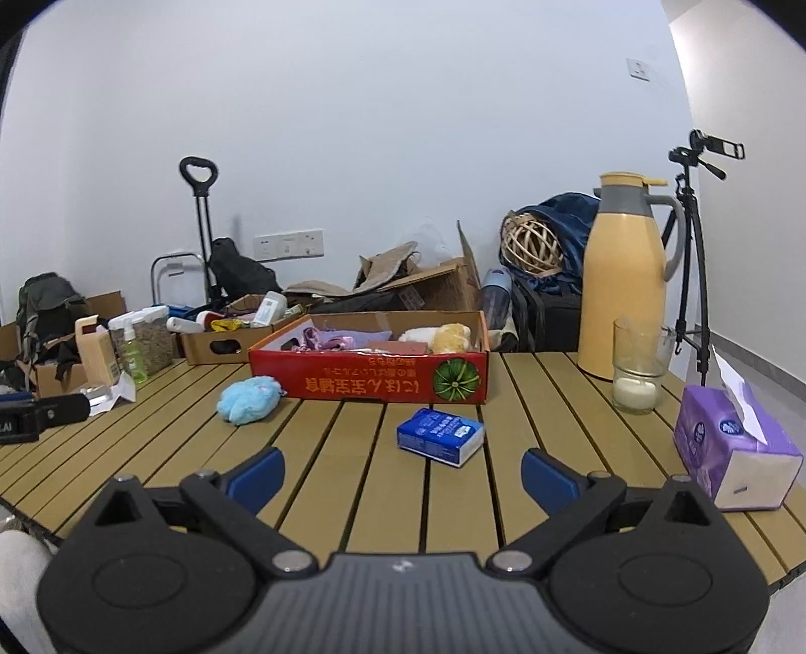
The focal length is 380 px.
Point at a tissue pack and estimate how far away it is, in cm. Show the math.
Pixel: (443, 436)
Edges: (402, 423), (477, 448)
Span in the image = √((477 - 402)² + (448 - 423)²) = 79 px
Real span ≈ 7.9 cm
Depth = focal length × real span / span in the image = 380 × 7.9 / 79 = 38.0 cm
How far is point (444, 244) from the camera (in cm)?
108.5
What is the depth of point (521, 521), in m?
0.27
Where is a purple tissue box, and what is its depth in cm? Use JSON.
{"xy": [718, 469], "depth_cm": 21.8}
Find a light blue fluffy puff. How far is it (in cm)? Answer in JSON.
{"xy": [247, 400], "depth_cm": 43.1}
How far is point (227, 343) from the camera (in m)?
0.66
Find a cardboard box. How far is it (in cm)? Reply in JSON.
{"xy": [309, 376], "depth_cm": 48.5}
